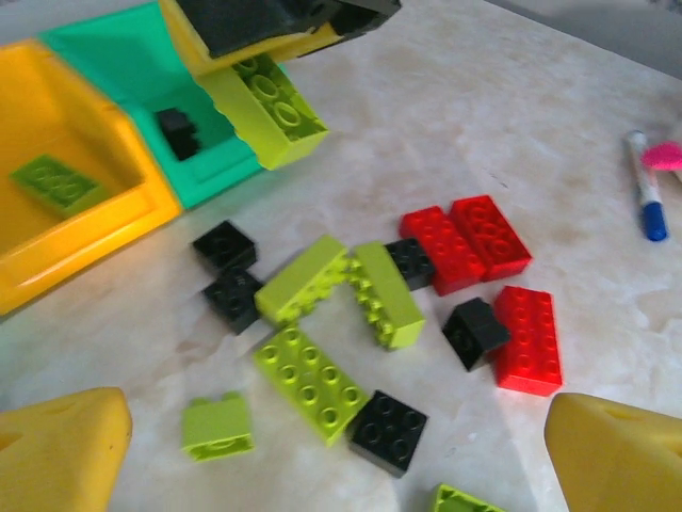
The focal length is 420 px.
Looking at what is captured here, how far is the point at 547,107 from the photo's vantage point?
0.439 meters

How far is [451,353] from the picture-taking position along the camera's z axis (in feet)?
0.869

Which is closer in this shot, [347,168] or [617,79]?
[347,168]

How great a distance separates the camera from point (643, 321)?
286mm

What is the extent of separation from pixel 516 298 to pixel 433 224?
0.249 ft

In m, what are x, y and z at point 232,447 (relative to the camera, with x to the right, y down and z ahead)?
(-0.053, 0.098, 0.218)

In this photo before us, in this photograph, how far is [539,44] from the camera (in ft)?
1.720

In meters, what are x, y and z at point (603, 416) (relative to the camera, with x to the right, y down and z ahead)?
(0.050, 0.029, 0.077)

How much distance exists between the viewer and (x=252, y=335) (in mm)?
265

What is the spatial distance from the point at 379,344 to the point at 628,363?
161 mm

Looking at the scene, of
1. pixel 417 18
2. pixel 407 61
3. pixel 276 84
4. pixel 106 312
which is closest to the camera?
pixel 276 84

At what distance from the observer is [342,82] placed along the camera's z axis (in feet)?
1.459

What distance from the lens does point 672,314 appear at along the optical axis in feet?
0.954

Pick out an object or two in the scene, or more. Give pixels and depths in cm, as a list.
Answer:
- blue marker pen (645,204): 34.5 cm

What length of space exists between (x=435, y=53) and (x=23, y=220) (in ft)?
1.475

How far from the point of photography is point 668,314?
0.291m

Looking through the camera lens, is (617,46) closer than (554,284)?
No

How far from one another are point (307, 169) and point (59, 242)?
7.59 inches
